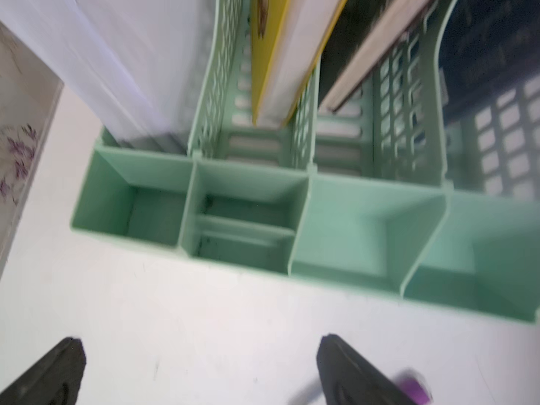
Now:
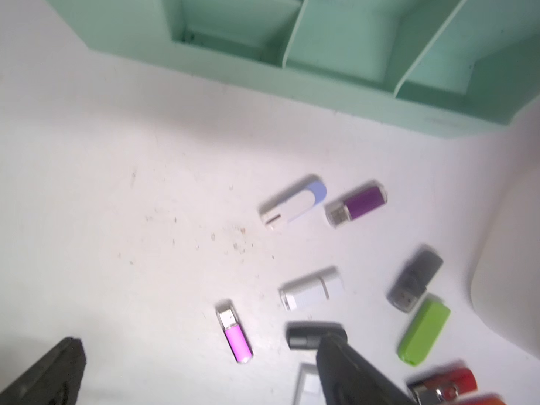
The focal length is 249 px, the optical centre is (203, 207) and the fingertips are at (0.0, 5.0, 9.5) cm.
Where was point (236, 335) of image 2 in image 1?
out of view
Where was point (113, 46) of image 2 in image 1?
[143, 251]
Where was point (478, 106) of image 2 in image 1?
[493, 299]
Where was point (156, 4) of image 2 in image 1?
[178, 248]
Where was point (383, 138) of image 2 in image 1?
[405, 321]
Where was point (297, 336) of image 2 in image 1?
out of view
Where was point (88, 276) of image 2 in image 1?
out of view
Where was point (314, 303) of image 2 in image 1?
out of view
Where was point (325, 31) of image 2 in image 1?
[322, 234]
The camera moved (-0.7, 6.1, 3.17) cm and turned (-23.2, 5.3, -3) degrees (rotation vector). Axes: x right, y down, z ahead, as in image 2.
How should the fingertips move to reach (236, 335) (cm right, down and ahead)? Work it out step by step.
Match in image 1: out of view, so can't triangulate
Estimated depth ~ 22.6 cm
Right of the camera ~ 3.0 cm
Down from the camera ~ 11.0 cm
Offset = (right, down, depth) - fingertips = (3.0, 11.0, 22.6) - (0.0, 5.0, 9.5) = (3.0, 6.0, 13.1) cm
Between the fingers? no
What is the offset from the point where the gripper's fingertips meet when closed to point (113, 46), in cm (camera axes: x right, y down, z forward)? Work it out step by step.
Match in image 1: (143, 251)
Lens distortion: small, but non-square pixels can throw off triangulation
Estimated depth ~ 19.9 cm
Right of the camera ~ -7.2 cm
Down from the camera ~ -12.1 cm
Offset = (right, down, depth) - fingertips = (-7.2, -12.1, 19.9) - (0.0, 5.0, 9.5) = (-7.2, -17.1, 10.4) cm
Between the fingers? no
